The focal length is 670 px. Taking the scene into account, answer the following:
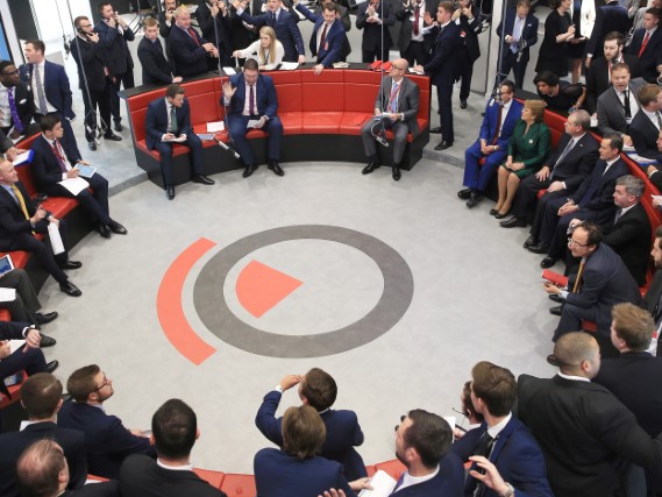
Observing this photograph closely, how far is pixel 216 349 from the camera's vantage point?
5.69 metres

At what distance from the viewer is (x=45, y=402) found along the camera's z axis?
3.24 meters

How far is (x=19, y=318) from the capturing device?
5.43 m

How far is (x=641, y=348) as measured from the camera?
345 centimetres

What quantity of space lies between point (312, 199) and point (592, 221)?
10.3 ft

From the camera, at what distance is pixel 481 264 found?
6634 millimetres

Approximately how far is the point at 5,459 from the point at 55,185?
14.3 feet

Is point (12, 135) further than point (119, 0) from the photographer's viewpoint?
No

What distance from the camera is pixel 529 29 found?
888cm

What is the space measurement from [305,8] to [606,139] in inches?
226

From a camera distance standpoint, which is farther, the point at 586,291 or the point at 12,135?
the point at 12,135

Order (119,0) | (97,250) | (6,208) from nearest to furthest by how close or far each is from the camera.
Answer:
(6,208) → (97,250) → (119,0)

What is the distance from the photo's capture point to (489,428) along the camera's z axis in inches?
127

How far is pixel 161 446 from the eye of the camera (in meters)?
2.85

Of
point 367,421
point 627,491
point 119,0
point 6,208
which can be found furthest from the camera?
point 119,0

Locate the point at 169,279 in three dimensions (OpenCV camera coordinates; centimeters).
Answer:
(-160, 31, 656)

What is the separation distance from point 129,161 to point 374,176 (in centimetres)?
315

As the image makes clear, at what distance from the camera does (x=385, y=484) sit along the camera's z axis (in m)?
3.52

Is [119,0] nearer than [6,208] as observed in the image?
No

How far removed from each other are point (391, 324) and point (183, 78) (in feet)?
15.4

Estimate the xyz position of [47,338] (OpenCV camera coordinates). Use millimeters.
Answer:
(-2459, 774, 5749)

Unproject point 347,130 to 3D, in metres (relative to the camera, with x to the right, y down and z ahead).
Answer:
(0.21, -1.49, 8.39)

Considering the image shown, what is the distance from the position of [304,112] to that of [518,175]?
3.16 m
